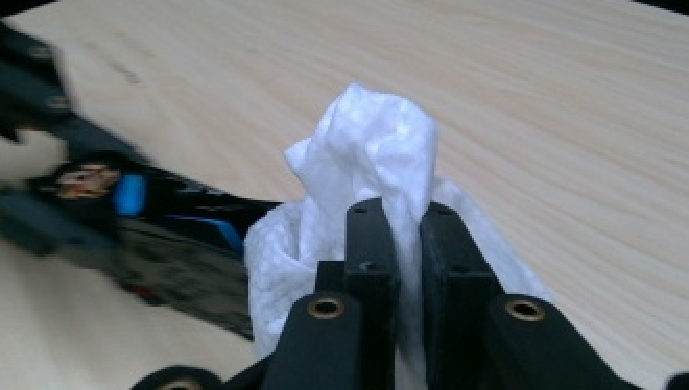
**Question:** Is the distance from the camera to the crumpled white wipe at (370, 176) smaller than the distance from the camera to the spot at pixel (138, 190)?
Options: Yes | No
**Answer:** Yes

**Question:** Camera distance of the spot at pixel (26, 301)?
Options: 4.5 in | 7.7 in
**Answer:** 7.7 in

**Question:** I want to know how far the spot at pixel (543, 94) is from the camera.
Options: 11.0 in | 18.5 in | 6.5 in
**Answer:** 11.0 in

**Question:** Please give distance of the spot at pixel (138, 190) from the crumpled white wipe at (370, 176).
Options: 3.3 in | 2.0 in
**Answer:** 3.3 in

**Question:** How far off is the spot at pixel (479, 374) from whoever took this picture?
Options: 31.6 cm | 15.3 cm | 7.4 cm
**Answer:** 7.4 cm

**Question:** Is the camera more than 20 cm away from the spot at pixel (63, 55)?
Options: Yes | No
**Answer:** Yes

